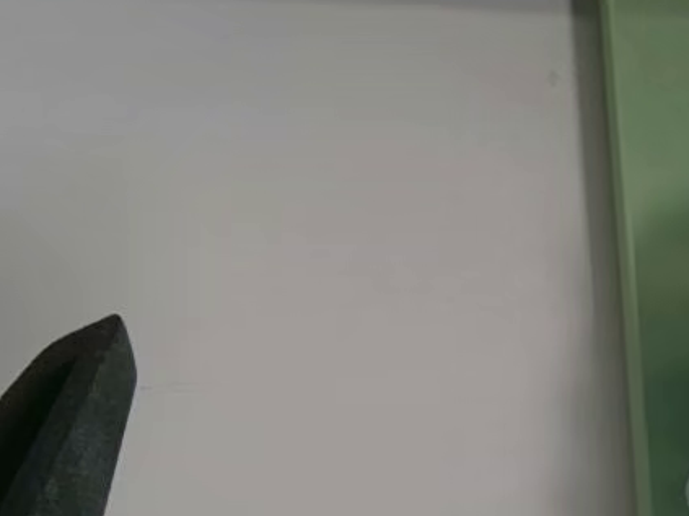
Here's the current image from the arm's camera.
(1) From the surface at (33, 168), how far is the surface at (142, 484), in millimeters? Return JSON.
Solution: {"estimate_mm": 103}
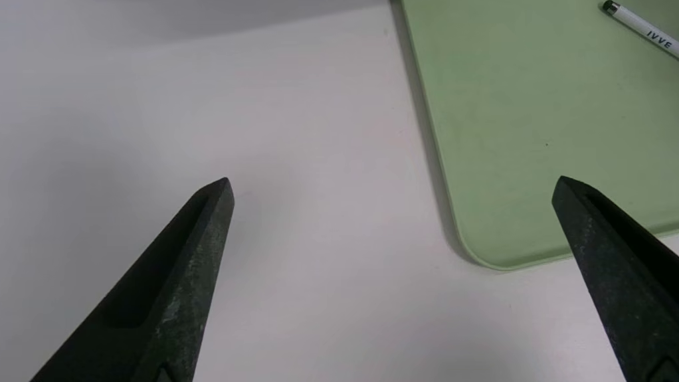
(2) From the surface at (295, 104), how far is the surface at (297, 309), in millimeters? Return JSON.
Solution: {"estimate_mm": 155}
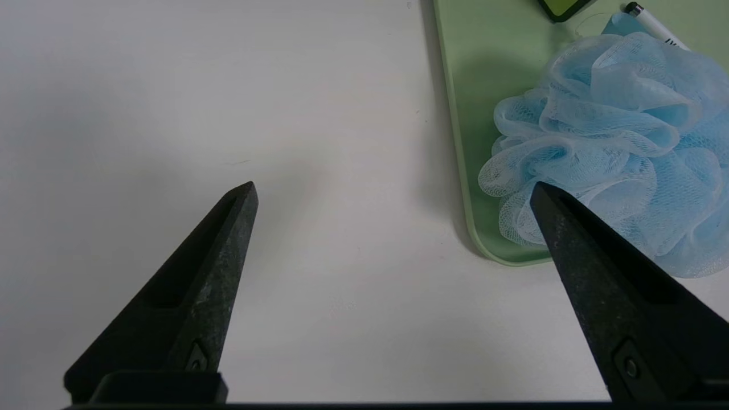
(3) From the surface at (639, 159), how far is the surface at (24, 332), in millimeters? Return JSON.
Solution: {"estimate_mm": 357}
